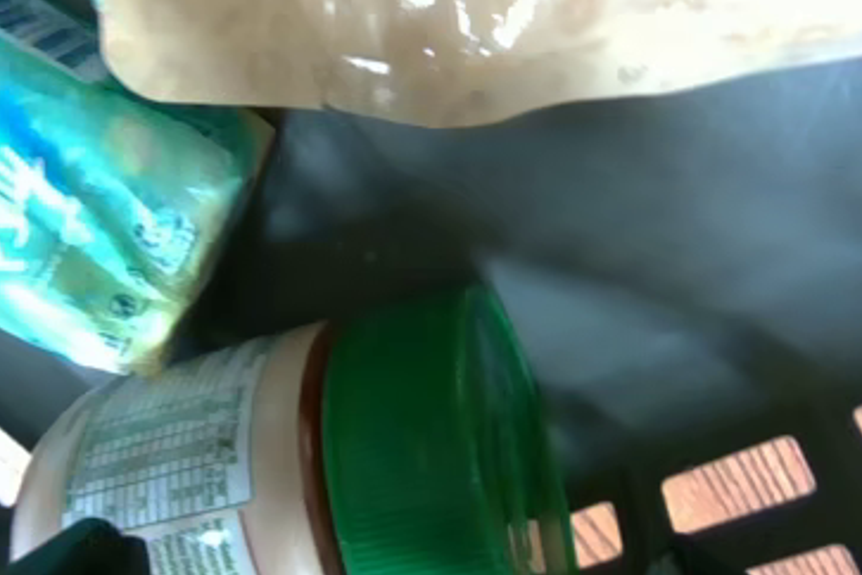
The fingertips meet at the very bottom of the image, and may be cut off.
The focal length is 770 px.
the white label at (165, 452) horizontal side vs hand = Left
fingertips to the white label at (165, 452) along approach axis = 27 millimeters
